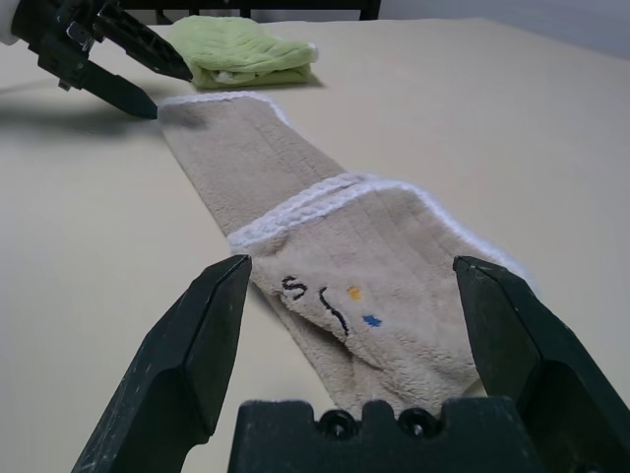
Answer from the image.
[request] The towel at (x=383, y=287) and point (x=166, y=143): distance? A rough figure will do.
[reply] 0.24 meters.
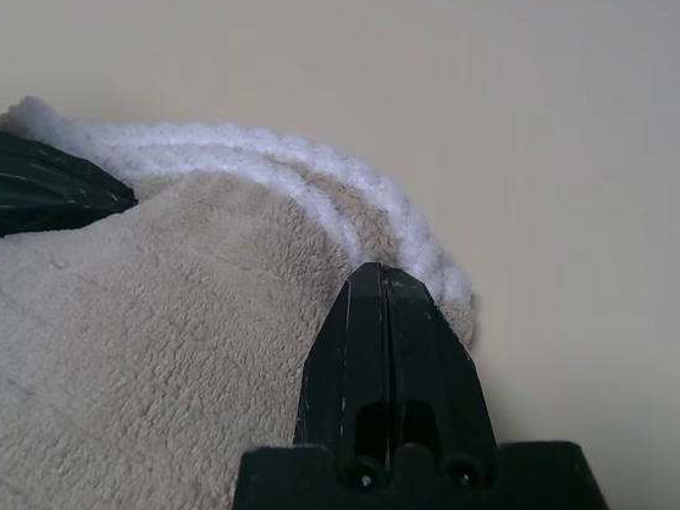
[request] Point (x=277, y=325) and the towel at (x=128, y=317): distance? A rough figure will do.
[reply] 0.04 meters.
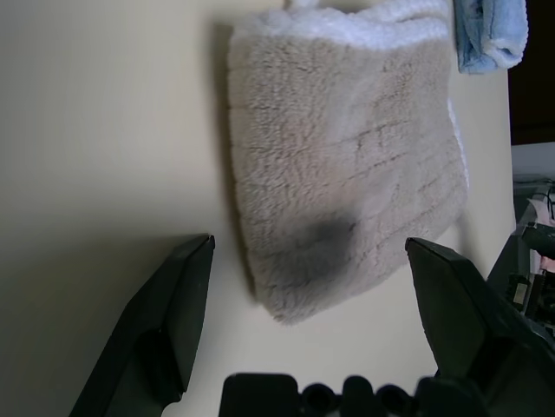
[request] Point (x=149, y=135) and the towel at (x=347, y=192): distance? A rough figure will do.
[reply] 0.08 meters.
